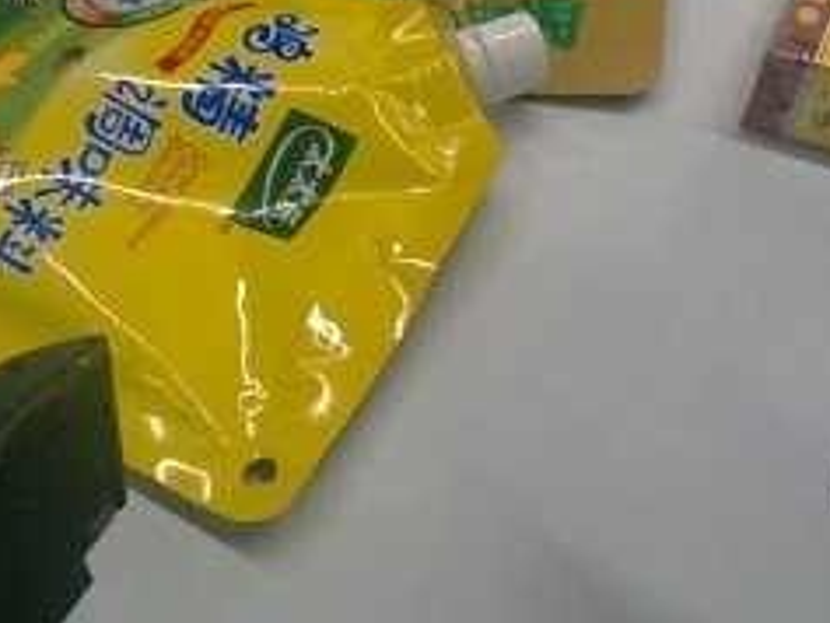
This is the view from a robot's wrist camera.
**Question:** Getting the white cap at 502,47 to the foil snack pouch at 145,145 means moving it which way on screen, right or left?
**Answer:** left

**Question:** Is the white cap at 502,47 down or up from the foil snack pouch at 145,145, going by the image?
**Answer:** up

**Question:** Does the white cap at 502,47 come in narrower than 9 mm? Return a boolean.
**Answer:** False

